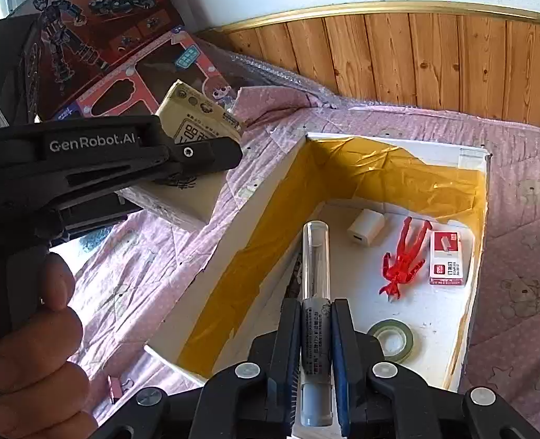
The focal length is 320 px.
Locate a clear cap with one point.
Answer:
(316, 289)

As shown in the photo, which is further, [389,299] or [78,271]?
[78,271]

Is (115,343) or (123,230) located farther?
(123,230)

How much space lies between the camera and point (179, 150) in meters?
0.146

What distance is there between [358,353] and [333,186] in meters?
0.356

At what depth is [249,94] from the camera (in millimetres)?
647

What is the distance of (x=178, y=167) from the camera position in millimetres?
146

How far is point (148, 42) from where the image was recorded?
26.56 inches

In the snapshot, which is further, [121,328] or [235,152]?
[121,328]

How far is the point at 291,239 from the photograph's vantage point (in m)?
0.405

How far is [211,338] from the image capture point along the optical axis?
300 millimetres

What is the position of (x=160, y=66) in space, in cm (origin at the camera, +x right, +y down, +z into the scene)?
(-27.0, -36.2, 67.5)

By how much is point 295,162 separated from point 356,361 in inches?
12.46

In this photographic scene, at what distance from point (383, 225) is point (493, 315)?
0.595 ft

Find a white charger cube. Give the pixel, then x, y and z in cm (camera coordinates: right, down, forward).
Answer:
[366,229], at (11.7, 1.2, 38.0)

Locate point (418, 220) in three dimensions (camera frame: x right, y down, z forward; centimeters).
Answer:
(18.7, 0.1, 37.7)

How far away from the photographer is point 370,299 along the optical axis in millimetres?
332

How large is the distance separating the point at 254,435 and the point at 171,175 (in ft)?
0.384

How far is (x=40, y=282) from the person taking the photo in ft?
0.347
